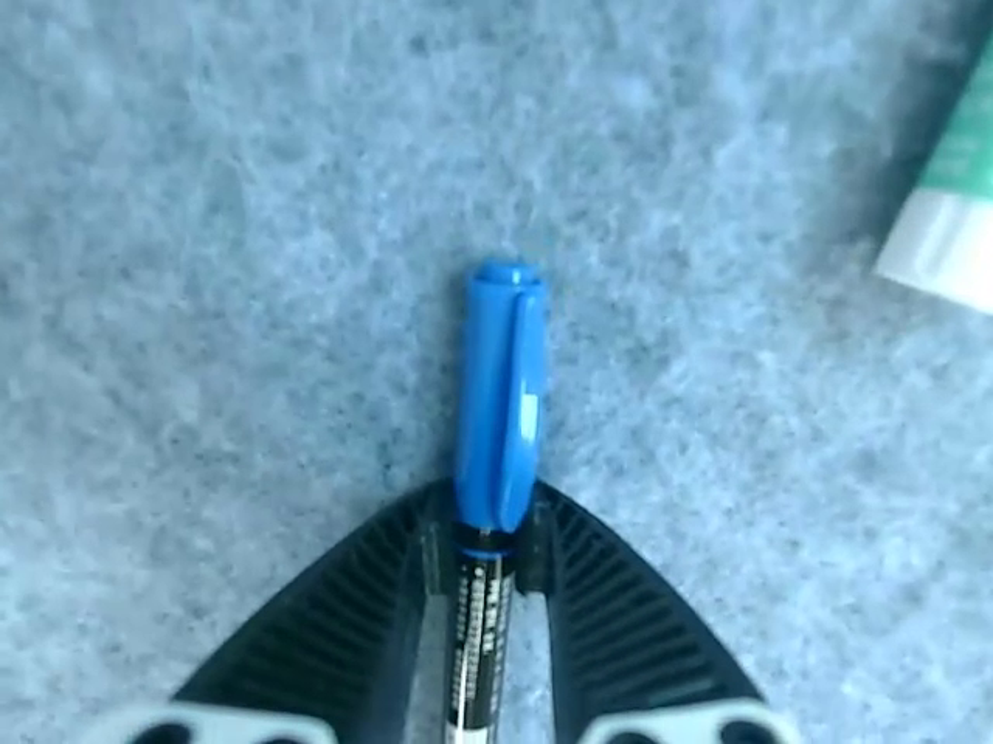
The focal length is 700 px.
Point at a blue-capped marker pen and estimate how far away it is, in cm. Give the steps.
Pixel: (505, 324)
Edges: (456, 501), (527, 506)
Size in the image = √((527 - 456)² + (506 - 501)²) = 71 px
Actual size ≈ 1.2 cm
Depth = focal length × actual size / size in the image = 700 × 1.2 / 71 = 11.8 cm
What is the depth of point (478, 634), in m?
0.126
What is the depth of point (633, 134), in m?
0.113
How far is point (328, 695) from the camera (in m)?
0.082
